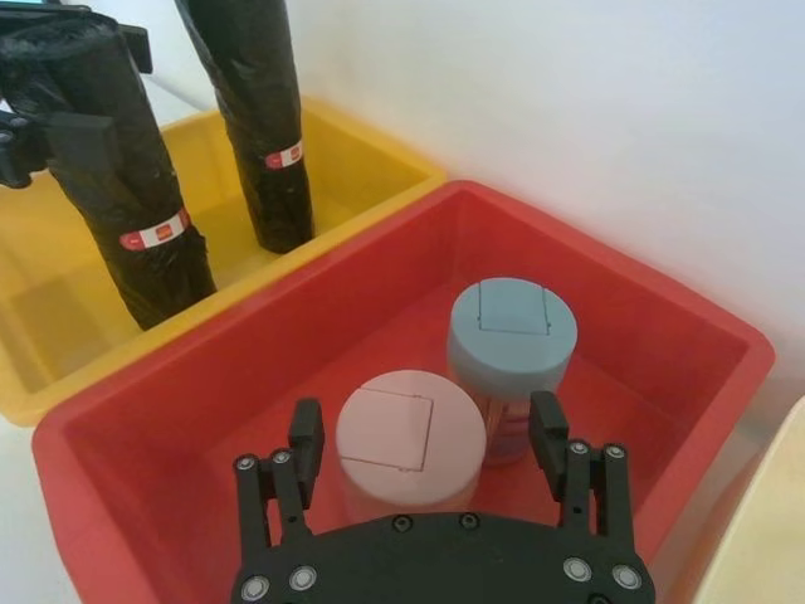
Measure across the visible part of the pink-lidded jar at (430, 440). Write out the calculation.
Physical span ≈ 4.7 cm
Edges: (338, 451), (485, 434)
Span in pixels = √((485 − 338)² + (451 − 434)²) = 148 px
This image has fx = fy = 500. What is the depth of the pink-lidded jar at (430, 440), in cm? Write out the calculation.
Distance = focal length × physical span ÷ span in pixels = 500 × 4.7 ÷ 148 = 15.9 cm
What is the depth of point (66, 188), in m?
0.21
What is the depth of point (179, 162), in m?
0.34
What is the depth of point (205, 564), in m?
0.21
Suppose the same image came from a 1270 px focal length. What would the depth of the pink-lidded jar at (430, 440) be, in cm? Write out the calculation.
Distance = focal length × physical span ÷ span in pixels = 1270 × 4.7 ÷ 148 = 40.3 cm
